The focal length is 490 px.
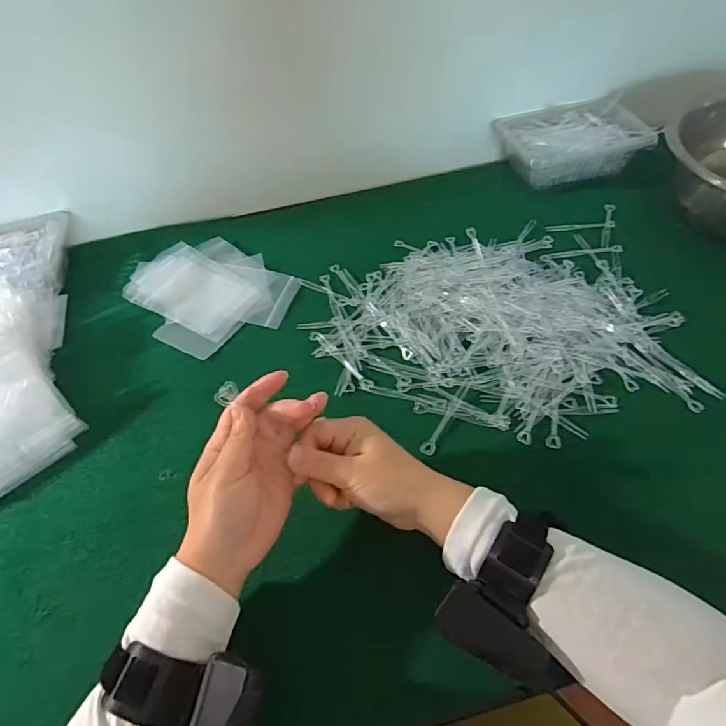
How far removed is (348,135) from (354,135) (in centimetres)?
1.2

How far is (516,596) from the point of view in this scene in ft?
1.06

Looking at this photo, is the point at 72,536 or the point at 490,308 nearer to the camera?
the point at 72,536

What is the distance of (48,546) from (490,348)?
430 mm

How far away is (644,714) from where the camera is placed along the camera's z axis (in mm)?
285

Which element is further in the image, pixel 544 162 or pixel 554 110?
pixel 554 110

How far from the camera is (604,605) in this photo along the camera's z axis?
0.973 feet

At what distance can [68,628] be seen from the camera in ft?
1.22

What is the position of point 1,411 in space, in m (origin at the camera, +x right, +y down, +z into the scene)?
(-0.328, 0.044, 0.446)

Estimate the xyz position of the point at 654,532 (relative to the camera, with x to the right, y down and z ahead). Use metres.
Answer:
(0.240, 0.140, 0.405)

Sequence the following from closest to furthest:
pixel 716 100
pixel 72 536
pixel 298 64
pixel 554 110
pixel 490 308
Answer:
pixel 72 536, pixel 490 308, pixel 716 100, pixel 554 110, pixel 298 64

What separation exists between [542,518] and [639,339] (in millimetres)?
247

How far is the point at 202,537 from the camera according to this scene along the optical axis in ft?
1.05

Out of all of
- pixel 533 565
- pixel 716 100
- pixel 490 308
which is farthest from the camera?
pixel 716 100

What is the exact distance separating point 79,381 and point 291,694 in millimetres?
375

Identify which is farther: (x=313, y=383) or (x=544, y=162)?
(x=544, y=162)

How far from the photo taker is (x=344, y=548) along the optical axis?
0.49 m

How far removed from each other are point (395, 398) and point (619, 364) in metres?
0.22

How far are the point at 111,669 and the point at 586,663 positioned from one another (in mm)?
288

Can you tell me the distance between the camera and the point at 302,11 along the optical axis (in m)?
0.81

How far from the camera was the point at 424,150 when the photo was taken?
87.6cm

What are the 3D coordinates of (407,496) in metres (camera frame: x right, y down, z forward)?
(0.031, 0.094, 0.348)

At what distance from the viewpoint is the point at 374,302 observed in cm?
54.9
